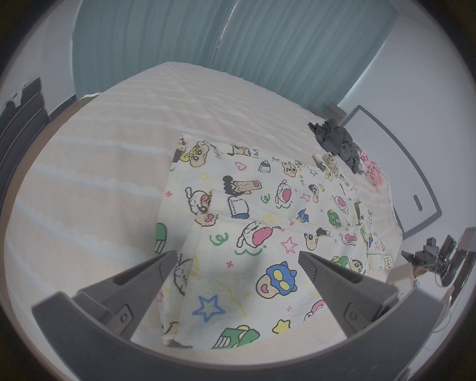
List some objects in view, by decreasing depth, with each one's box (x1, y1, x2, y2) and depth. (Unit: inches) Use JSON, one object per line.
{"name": "dark gray clothing", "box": [308, 119, 361, 174], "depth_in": 22.0}
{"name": "white cartoon print cloth", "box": [313, 152, 340, 175], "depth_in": 15.7}
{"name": "white cartoon print cloth", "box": [156, 135, 392, 348], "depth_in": 6.3}

